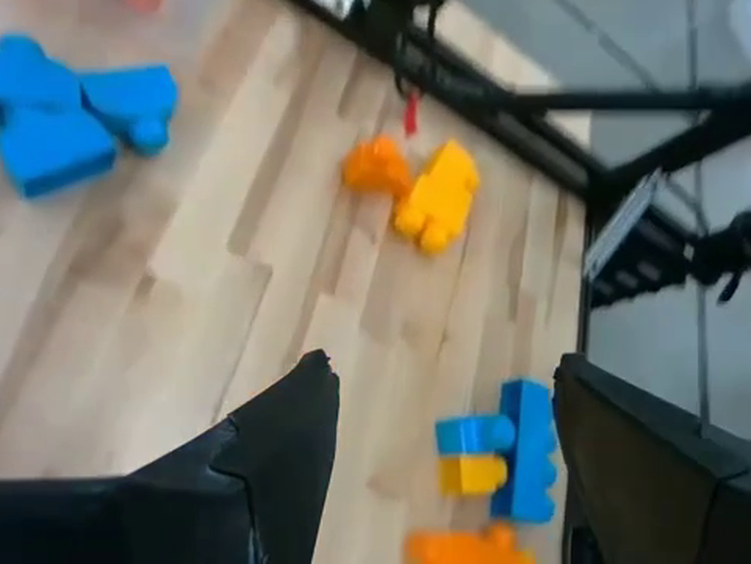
The vertical direction in the image that takes the gripper away from the small yellow block at pixel (x=471, y=472) is up.
Relative to the small yellow block at pixel (x=471, y=472), the gripper is on the left.
Side of the curved orange plastic block at pixel (x=374, y=169) the gripper is on (as seen in the image): right
In the photo, the curved orange plastic block at pixel (x=374, y=169) appears, relative to the blue block at pixel (x=520, y=500), more to the left.
For the small yellow block at pixel (x=471, y=472) versus the curved orange plastic block at pixel (x=374, y=169) in the camera frame, the vertical direction is down.
The way the curved orange plastic block at pixel (x=374, y=169) must go, vertically in the frame, to land at the blue block at pixel (x=520, y=500) is down.
